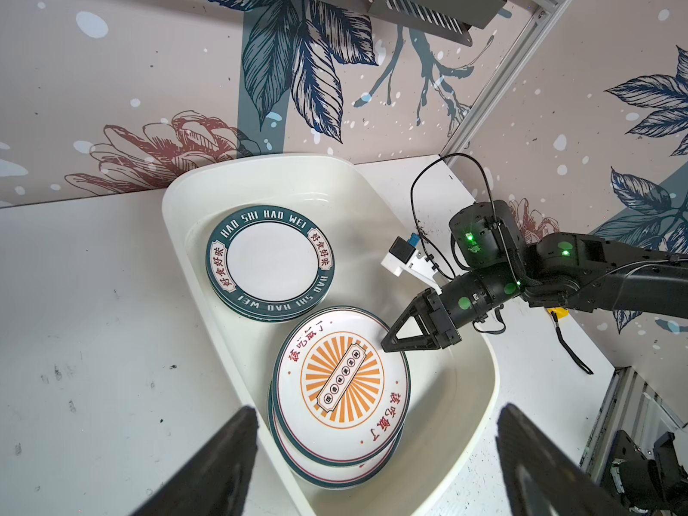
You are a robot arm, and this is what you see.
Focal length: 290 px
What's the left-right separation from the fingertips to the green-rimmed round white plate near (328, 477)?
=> left by 53 mm
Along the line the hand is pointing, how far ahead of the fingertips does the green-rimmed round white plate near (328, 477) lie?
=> 118 mm
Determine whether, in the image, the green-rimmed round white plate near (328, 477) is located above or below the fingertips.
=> below
